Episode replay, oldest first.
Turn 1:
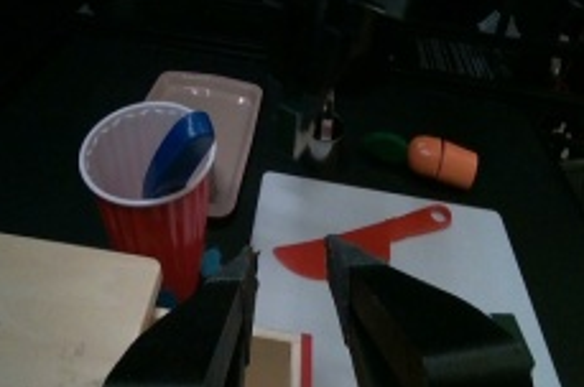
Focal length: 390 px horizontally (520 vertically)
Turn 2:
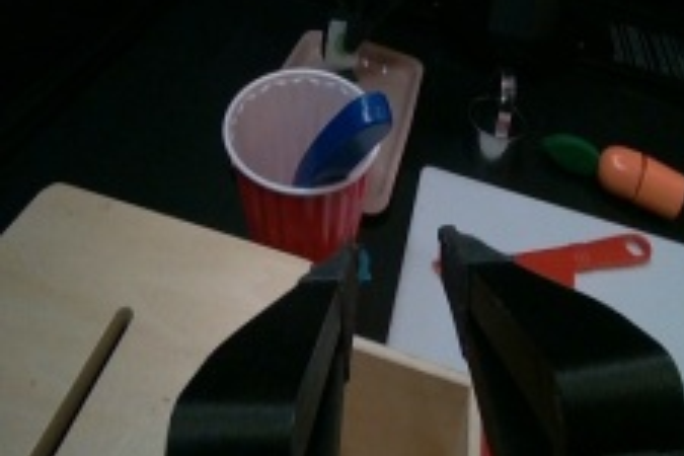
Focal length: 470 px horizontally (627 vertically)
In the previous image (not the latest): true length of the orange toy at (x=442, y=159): 0.069 meters
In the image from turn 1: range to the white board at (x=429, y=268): 0.354 meters
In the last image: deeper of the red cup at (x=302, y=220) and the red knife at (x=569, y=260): the red knife
